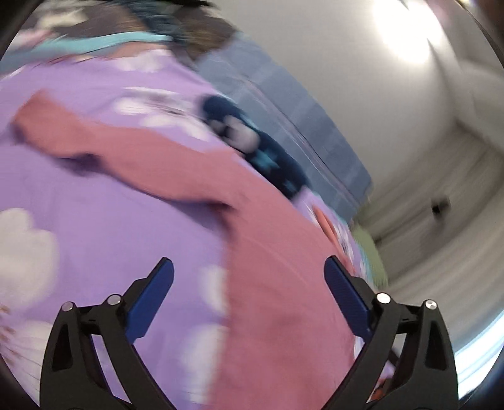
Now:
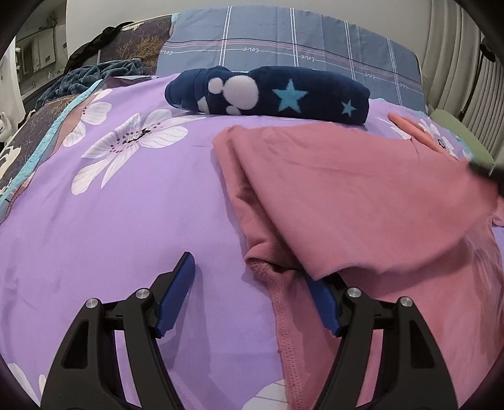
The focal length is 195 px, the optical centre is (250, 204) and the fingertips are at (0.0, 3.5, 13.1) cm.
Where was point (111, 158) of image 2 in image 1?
[148, 110]
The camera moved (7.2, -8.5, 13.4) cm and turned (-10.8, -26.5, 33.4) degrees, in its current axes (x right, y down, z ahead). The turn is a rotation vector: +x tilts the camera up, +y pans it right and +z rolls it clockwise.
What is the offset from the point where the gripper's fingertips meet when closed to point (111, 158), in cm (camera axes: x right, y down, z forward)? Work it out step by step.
In image 1: (148, 110)
Lens distortion: large, but it mostly cancels out here
With the camera's turn undone = (148, 110) rotated by (10.8, 26.5, -33.4) degrees = (198, 126)
Parallax in x = 198 - 111 = 87 px
Pixels from centre = 198 - 250 = -52 px
Depth = (focal length * move right - pixels from centre * move ahead) / parallax = (195 * 7.2 - (-52) * 13.4) / 87 = (1404 - (-696.8)) / 87 = 2100.8 / 87 = 24.1 cm
Right of the camera ≈ -21.7 cm
Down from the camera ≈ -7.3 cm
From the fingertips = (right, down, depth) - fingertips = (-21.7, -7.3, 24.1) - (0.0, 3.5, 13.1) = (-21.7, -10.8, 11.0) cm
Between the fingers? no
